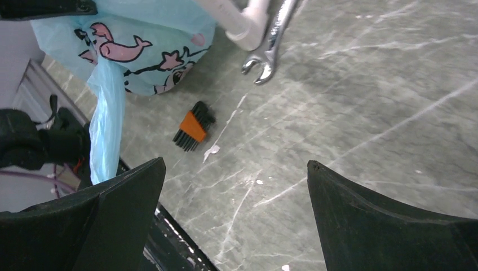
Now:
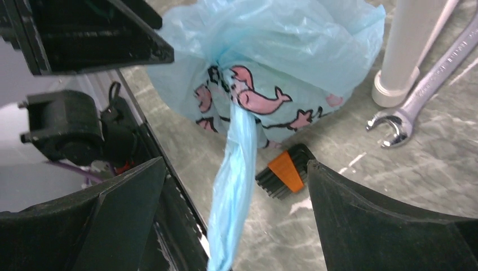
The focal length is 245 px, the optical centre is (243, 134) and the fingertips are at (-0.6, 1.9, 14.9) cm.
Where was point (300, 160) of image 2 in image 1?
[200, 114]
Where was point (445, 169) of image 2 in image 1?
[302, 87]
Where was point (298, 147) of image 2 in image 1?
[198, 104]
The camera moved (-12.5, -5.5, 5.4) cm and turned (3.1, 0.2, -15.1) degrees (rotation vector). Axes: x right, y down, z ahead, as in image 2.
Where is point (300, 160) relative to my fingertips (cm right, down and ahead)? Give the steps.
Match in image 1: (200, 114)
Lens distortion: small
Without the rotation = (200, 114) rotated by (-3.1, -0.2, 15.1) degrees = (204, 117)
Shift in x = 204 - 300 = -96 px
Pixels from centre = 204 - 243 = -39 px
Depth = (focal length * move right - pixels from centre * move ahead) / shift = (245 * (-12.5) - (-39) * 5.4) / (-96) = (-3062.5 - (-210.6)) / (-96) = -2851.9 / (-96) = 29.7 cm
Right of the camera = (x - centre x) * depth / focal length = (300 - 243) * 29.7 / 245 = 6.9 cm
Down from the camera = (y - centre y) * depth / focal length = (160 - 134) * 29.7 / 245 = 3.2 cm
Offset = (right, down, depth) - fingertips = (6.9, 3.2, 29.7) - (-0.6, 1.9, 14.9) = (7.5, 1.3, 14.8) cm
Between the fingers? no
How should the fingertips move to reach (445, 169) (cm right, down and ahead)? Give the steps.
Match in image 1: (302, 87)
Lens distortion: small
Without the rotation = (302, 87) rotated by (-3.1, -0.2, 15.1) degrees = (309, 117)
Shift in x = 309 - 445 = -136 px
Pixels from centre = 309 - 243 = 66 px
Depth = (focal length * move right - pixels from centre * move ahead) / shift = (245 * (-12.5) - 66 * 5.4) / (-136) = (-3062.5 - 356.4) / (-136) = -3418.9 / (-136) = 25.1 cm
Right of the camera ≈ 21.0 cm
Down from the camera ≈ 3.6 cm
Offset = (right, down, depth) - fingertips = (21.0, 3.6, 25.1) - (-0.6, 1.9, 14.9) = (21.6, 1.7, 10.2) cm
Between the fingers? no
